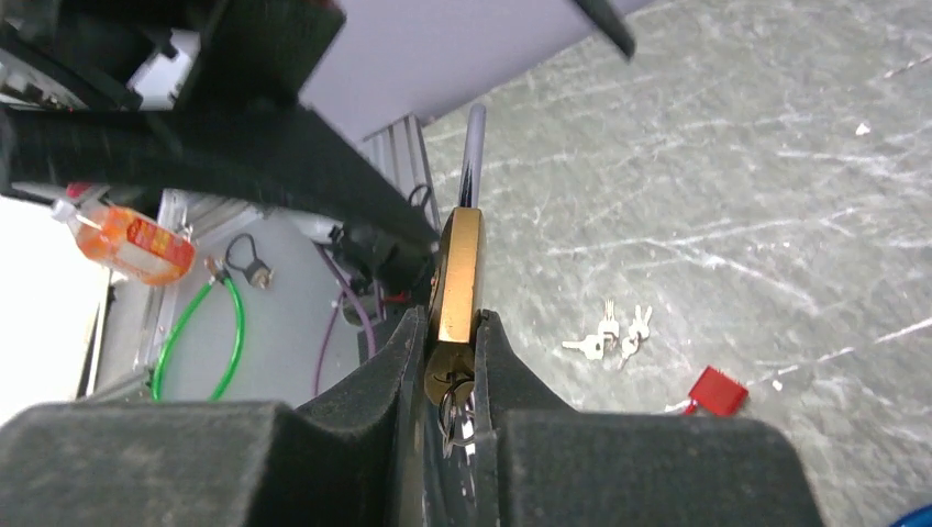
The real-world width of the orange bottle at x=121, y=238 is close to 0.097m.
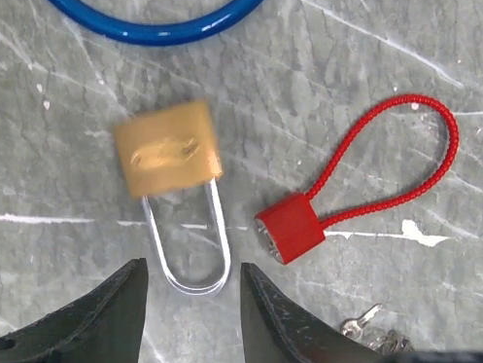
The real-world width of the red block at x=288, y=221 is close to 0.033m.
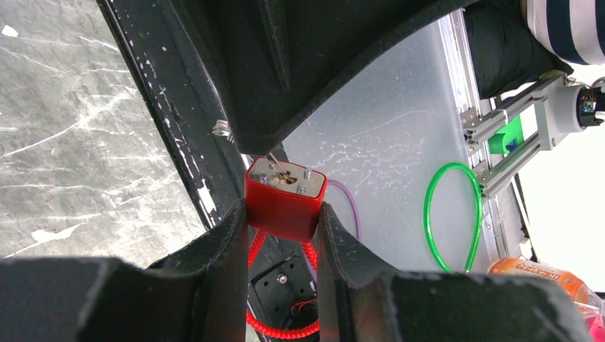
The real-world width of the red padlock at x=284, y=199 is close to 0.032m.
